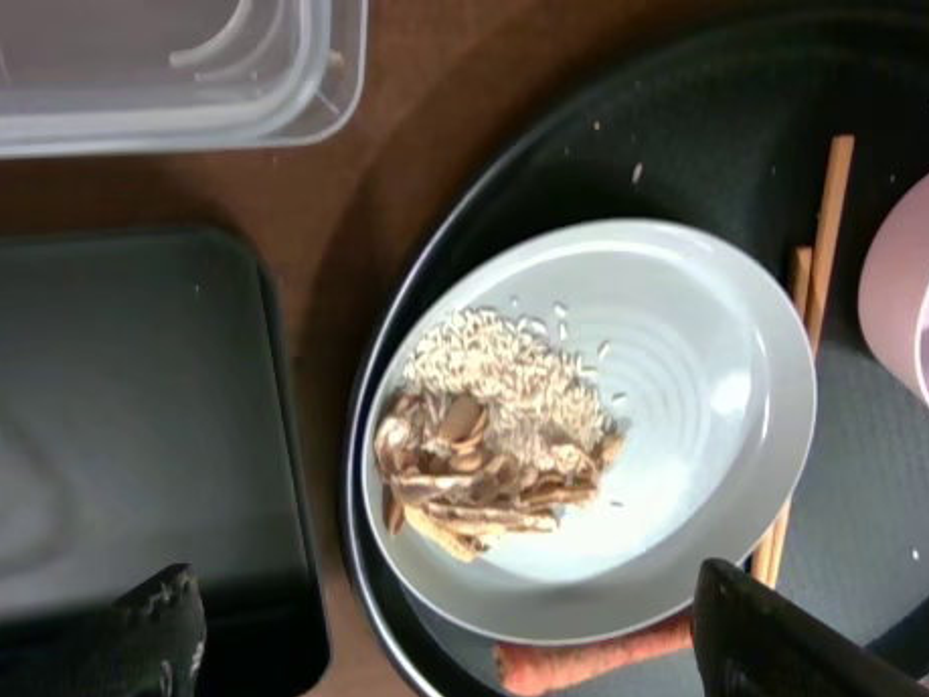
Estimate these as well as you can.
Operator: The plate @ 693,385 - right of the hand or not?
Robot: yes
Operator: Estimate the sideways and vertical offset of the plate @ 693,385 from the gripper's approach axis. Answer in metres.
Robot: right 0.099m, then down 0.055m
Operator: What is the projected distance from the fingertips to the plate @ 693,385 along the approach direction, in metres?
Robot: 0.171m
